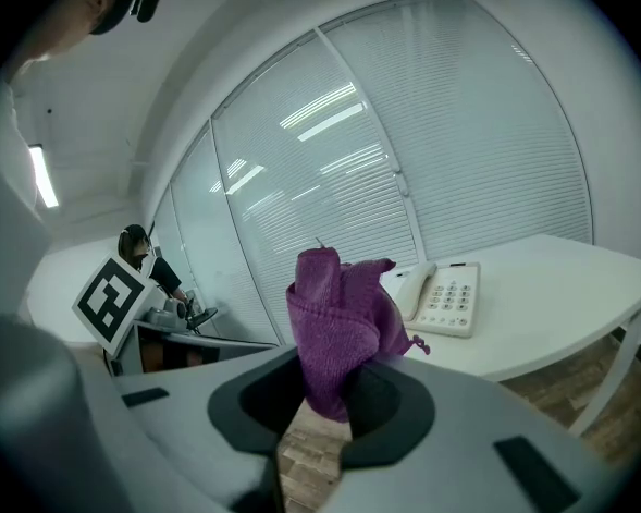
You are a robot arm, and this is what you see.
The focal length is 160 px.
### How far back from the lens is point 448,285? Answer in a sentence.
The depth of point 448,285 is 31.2 cm.

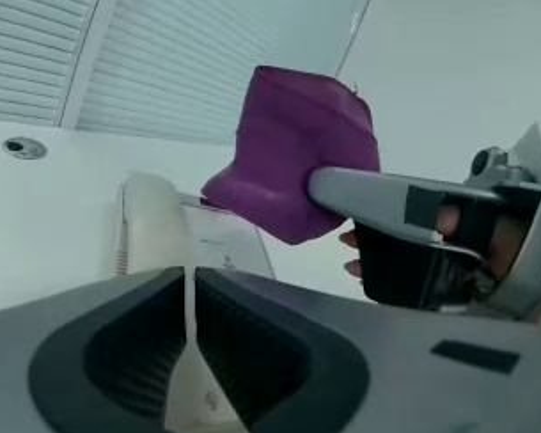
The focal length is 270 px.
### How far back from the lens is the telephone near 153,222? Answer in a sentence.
The depth of the telephone near 153,222 is 20.0 cm.

